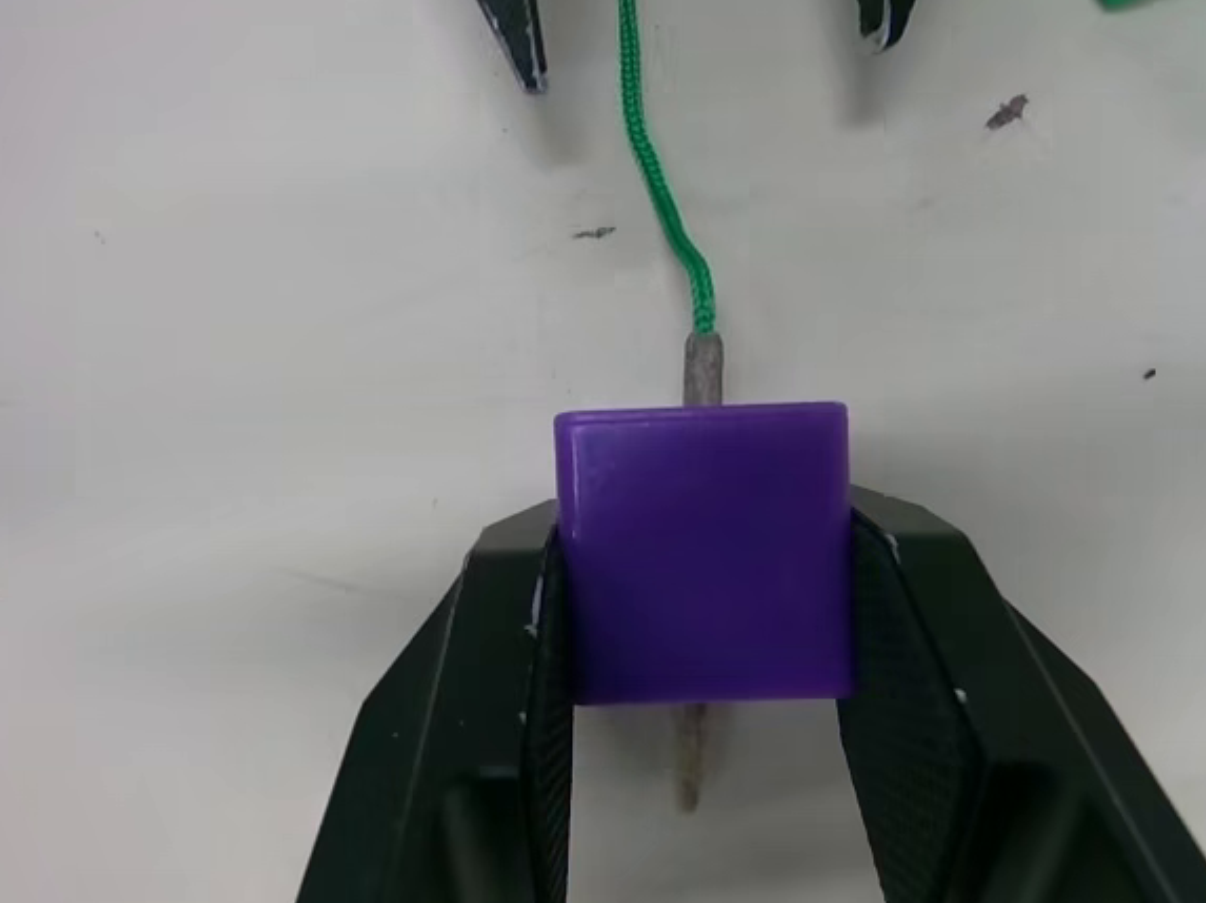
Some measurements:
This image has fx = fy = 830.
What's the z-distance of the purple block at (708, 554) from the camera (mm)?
79 mm
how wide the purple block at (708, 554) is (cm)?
2.7 cm
